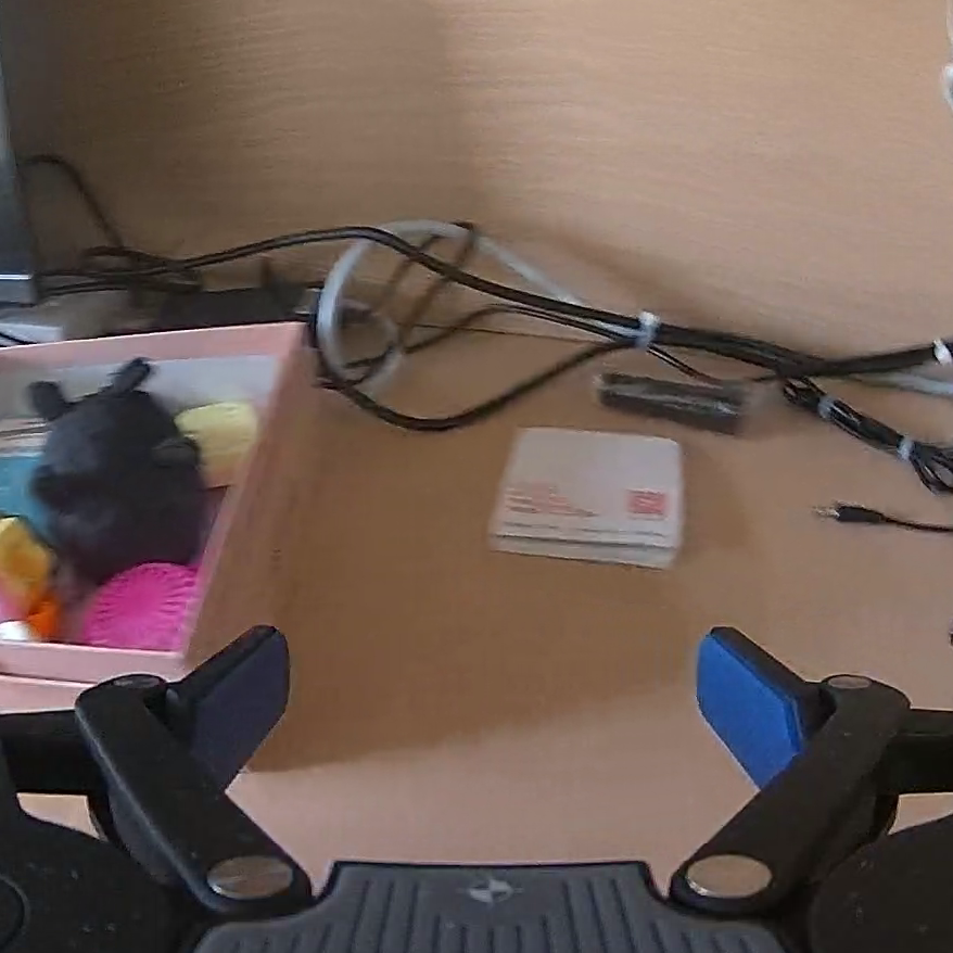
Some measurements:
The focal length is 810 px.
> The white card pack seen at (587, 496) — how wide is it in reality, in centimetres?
8.2 cm
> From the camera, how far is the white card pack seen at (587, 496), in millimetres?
350 mm
